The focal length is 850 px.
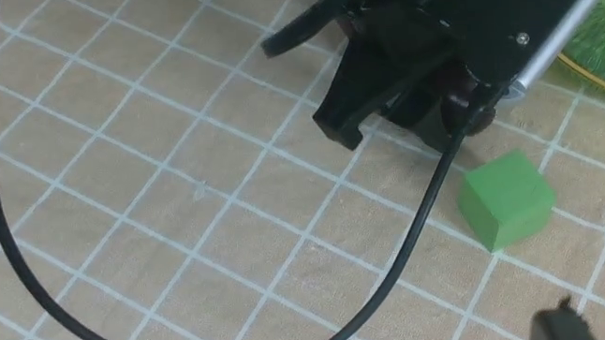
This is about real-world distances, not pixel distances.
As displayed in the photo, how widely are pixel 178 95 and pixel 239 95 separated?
0.038 meters

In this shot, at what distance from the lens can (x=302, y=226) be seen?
0.473m

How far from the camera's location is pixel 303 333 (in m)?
0.438

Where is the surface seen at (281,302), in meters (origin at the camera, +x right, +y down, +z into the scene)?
(-0.011, 0.070, 0.449)

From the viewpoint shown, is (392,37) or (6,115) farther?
(6,115)

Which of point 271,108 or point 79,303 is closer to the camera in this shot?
point 79,303

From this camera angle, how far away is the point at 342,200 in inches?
18.90

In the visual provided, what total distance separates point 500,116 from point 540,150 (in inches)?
1.26

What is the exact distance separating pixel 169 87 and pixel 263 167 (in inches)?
3.40

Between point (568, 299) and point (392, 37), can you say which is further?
point (568, 299)

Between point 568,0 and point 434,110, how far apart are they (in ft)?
0.339

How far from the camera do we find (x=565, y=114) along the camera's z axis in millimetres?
503

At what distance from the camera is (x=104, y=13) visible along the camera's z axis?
568mm

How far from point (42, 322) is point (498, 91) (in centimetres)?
26.5

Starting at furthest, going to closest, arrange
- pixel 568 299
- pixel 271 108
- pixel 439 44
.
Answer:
pixel 271 108
pixel 568 299
pixel 439 44

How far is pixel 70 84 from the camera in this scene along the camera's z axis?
53.7 centimetres

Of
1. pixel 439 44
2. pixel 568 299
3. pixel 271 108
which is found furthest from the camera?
pixel 271 108

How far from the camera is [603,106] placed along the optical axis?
1.654 ft

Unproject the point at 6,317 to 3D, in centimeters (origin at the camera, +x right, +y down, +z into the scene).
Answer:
(-15.7, 7.9, 45.4)

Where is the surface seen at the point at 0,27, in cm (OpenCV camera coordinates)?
(-20.1, -9.5, 56.7)

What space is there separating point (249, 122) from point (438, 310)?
0.531 ft

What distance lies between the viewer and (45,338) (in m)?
0.446

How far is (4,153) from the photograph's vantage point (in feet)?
1.679
